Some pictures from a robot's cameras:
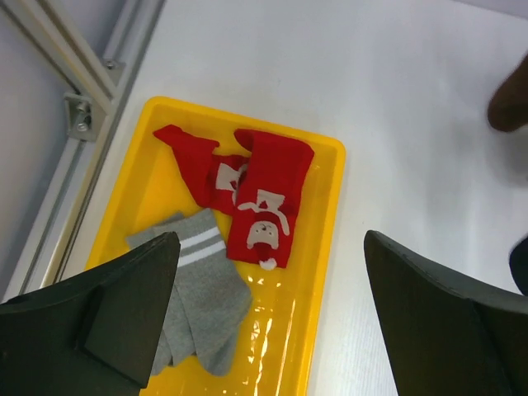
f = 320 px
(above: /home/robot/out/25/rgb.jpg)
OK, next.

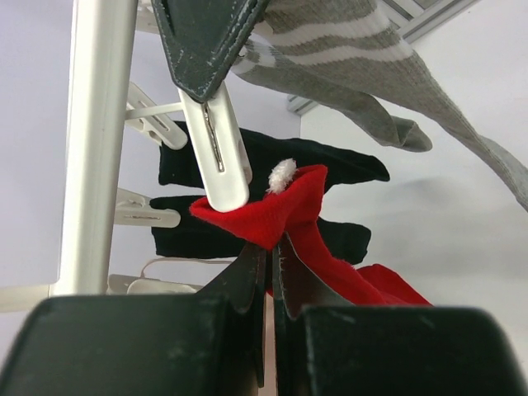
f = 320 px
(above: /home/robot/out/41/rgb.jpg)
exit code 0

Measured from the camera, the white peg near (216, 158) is 10.4 cm away.
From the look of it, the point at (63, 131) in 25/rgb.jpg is 41.2 cm from the camera.
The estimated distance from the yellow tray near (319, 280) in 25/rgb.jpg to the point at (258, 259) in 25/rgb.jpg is 8.4 cm.
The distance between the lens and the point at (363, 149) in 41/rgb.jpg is 54.8 cm.
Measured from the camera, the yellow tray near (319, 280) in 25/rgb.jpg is 34.5 cm away.
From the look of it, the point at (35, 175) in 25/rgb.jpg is 38.7 cm from the camera.
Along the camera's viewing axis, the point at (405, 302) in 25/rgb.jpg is 10.4 cm out.
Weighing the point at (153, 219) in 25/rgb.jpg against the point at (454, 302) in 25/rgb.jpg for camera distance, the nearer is the point at (454, 302) in 25/rgb.jpg.
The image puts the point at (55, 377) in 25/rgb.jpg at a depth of 6.8 cm.
